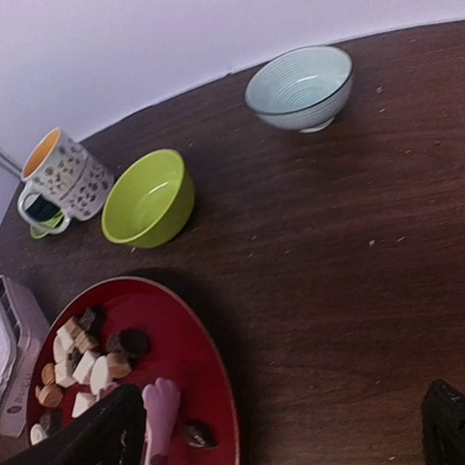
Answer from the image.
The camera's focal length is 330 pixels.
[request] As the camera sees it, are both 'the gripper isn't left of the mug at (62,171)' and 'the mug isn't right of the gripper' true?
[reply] Yes.
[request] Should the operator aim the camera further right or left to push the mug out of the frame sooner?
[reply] Right.
